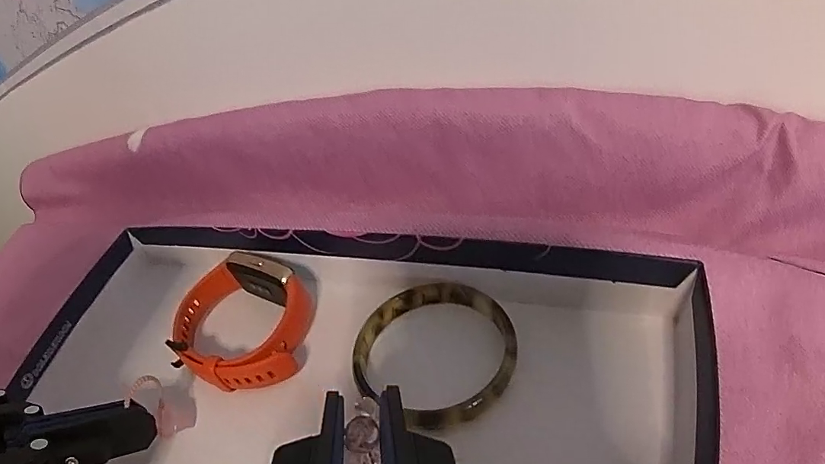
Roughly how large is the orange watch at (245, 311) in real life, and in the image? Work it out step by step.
Physical size ≈ 6.1 cm
Edge pixels: (222, 389), (263, 256)
Size in pixels = √((263 − 222)² + (389 − 256)²) = 139 px
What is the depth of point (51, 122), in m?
0.406
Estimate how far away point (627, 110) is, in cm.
18.4
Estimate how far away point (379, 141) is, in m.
0.251
